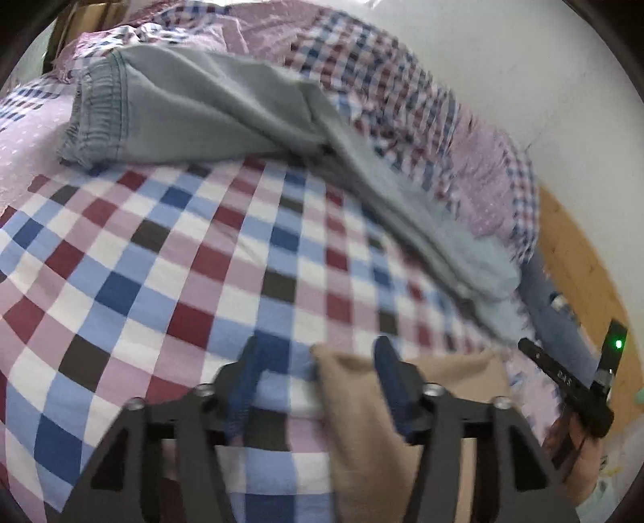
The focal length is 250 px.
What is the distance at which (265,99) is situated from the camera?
23.7 centimetres

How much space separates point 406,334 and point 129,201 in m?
0.27

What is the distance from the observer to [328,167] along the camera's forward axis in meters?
0.29

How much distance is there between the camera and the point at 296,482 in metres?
0.09

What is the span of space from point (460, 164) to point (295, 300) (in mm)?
773

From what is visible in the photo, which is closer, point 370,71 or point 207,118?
point 207,118

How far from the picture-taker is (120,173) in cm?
14.8

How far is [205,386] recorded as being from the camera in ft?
0.25

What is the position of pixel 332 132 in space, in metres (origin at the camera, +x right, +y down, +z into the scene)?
(0.020, -0.196, 0.290)

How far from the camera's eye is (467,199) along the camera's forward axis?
24.56 inches

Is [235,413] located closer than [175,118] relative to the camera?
Yes

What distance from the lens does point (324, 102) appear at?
27.3 cm

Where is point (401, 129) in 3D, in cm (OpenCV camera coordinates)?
(23.4, -41.3, 56.6)

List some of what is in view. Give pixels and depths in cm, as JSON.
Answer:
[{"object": "tan garment", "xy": [362, 422], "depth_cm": 11.9}, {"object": "checked bedspread", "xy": [161, 257], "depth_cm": 13.7}]

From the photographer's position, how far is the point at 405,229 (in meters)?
0.31

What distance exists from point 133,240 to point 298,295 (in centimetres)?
12.7

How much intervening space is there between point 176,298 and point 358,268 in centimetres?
17.1
